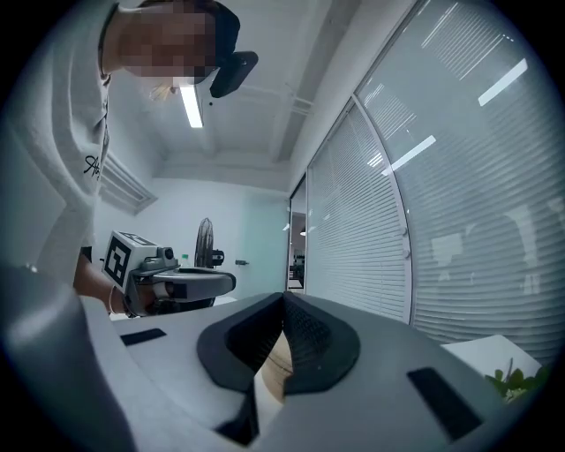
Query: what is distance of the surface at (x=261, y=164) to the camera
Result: Around 275.1 centimeters.
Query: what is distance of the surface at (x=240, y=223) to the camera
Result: Around 225.6 centimeters.
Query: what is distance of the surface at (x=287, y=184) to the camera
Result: Around 275.5 centimeters.
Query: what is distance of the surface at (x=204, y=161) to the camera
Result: Around 245.6 centimeters.
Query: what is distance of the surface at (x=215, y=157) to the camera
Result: Around 254.8 centimeters.
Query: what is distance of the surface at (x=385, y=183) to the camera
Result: Around 59.2 centimeters.
